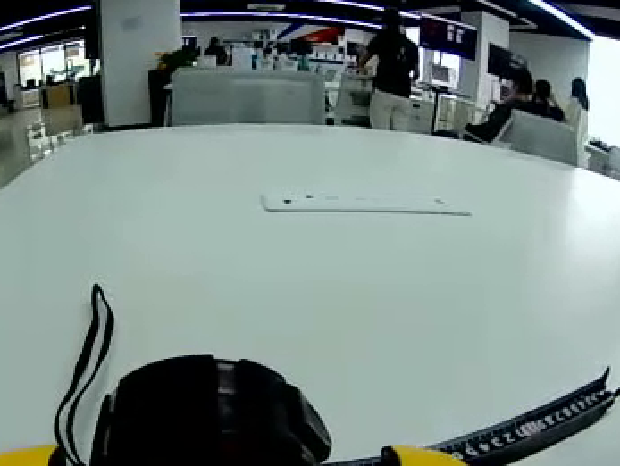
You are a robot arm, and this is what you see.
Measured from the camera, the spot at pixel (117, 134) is 34.1in away.
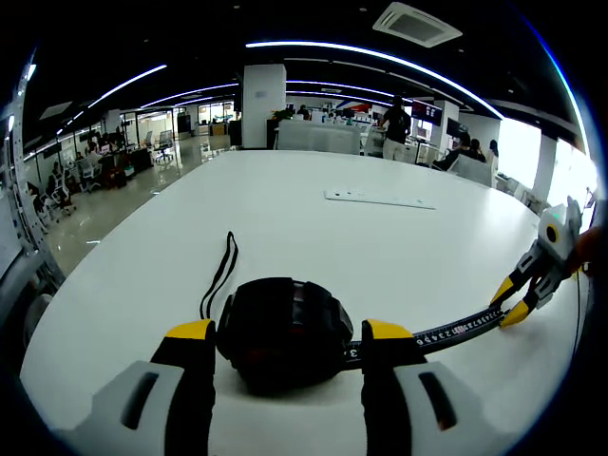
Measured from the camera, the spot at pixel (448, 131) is 107.0in away.
